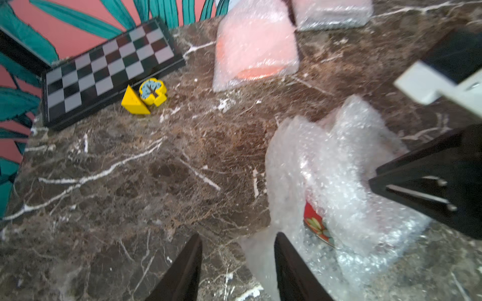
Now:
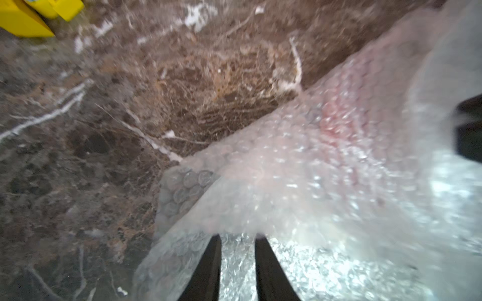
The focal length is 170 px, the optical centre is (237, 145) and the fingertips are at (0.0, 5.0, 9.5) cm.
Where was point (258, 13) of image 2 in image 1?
[258, 103]
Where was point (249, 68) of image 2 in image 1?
[251, 132]
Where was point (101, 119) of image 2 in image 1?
[169, 157]
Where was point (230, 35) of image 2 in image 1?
[241, 114]
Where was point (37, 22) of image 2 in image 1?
[143, 107]
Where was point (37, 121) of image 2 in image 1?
[135, 157]
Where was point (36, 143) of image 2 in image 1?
[133, 169]
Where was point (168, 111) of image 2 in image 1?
[205, 154]
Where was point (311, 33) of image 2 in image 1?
[288, 114]
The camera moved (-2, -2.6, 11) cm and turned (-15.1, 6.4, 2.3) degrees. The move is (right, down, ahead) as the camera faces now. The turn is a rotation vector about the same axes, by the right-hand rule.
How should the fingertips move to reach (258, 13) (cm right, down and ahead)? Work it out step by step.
In image 1: (258, 103)
Lens distortion: small, but non-square pixels can throw off triangulation
Depth by eye ≈ 16.9 cm
Right of the camera ≈ 2.2 cm
Down from the camera ≈ -12.4 cm
From the fingertips = (right, down, depth) - fingertips = (2.2, -12.4, 16.9) - (0.0, 5.0, 9.5) = (2.2, -17.4, 7.4) cm
Would closing now pinch that exact spot? no
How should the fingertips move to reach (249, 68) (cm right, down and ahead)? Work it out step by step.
In image 1: (251, 132)
Lens distortion: small
With the camera's turn undone = (251, 132) rotated by (15.1, -6.4, -2.3) degrees = (231, 85)
Disparity in x = 231 - 249 = -18 px
Pixels from centre = 231 - 237 = -6 px
Depth = (focal length · move right - pixels from centre · move ahead) / disparity = (170 · (-2) - (-6) · 11) / (-18) = (-340 - (-66)) / (-18) = -274 / (-18) = 15.2 cm
Right of the camera ≈ 1.1 cm
Down from the camera ≈ -6.5 cm
From the fingertips = (right, down, depth) - fingertips = (1.1, -6.5, 15.2) - (0.0, 5.0, 9.5) = (1.1, -11.5, 5.7) cm
Would closing now pinch that exact spot? no
